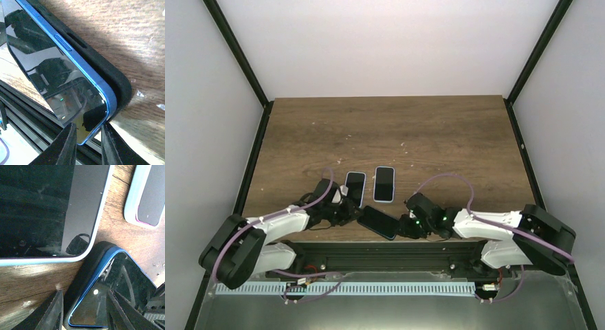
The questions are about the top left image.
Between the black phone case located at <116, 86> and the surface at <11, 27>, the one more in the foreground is the black phone case located at <116, 86>.
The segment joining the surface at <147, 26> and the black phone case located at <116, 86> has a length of 0.037 m.
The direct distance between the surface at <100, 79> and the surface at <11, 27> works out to 0.110 m.
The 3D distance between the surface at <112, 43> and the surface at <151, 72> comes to 0.030 m.
